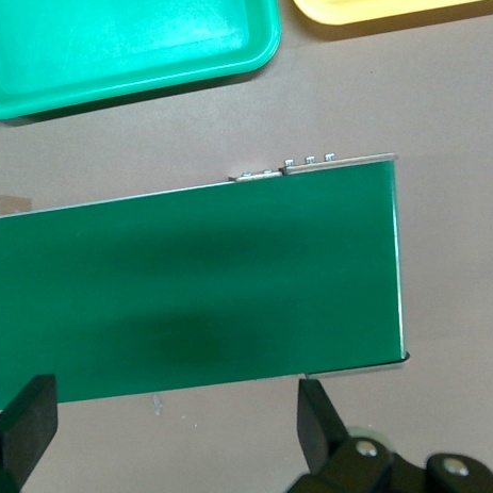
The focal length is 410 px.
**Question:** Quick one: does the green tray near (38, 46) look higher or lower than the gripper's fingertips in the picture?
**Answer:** higher

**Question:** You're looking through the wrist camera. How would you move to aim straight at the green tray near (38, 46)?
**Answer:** 0.126 metres to the left and 0.197 metres up

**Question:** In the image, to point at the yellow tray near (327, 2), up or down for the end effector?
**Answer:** up

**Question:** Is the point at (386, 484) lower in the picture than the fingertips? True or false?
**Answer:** true

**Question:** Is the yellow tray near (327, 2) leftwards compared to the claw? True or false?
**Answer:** false

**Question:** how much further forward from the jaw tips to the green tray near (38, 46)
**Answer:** 0.197 metres

